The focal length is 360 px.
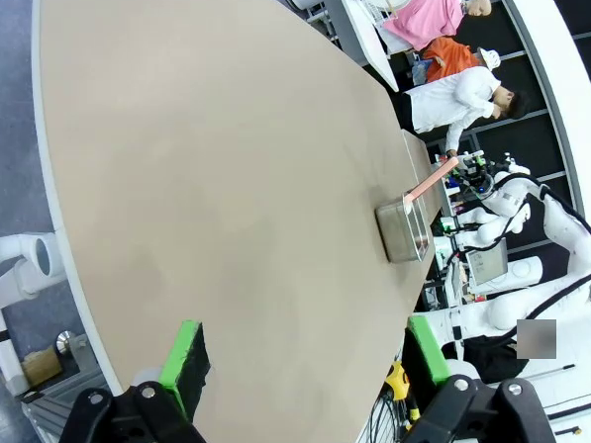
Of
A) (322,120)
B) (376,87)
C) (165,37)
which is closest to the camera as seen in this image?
(165,37)

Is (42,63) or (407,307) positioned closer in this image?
(42,63)

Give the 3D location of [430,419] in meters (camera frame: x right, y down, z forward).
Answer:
(0.036, 0.053, 0.082)

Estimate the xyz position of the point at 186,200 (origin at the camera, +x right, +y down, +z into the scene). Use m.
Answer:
(-0.074, -0.015, 0.236)

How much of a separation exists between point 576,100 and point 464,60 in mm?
1989

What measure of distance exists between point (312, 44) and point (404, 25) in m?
2.050

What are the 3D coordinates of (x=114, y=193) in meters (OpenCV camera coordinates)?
(-0.102, -0.016, 0.186)

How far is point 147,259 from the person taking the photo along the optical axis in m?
0.195

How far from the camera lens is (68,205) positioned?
15.8 cm

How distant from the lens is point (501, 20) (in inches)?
135.61

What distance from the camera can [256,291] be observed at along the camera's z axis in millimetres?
278

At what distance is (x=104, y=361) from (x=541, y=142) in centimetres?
452.8

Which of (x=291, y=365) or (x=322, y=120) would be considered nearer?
(x=291, y=365)

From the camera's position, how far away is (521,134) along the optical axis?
3.553m

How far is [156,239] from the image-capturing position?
205 millimetres

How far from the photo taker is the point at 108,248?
0.174 metres

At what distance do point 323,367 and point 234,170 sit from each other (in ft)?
0.670

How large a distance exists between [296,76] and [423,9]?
2182mm

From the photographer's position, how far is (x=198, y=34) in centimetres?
29.3

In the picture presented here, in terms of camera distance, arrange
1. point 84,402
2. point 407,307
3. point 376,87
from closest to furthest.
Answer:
point 84,402
point 407,307
point 376,87

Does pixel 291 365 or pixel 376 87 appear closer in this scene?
pixel 291 365

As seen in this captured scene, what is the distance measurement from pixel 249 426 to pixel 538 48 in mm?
4673

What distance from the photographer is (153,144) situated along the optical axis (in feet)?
0.725
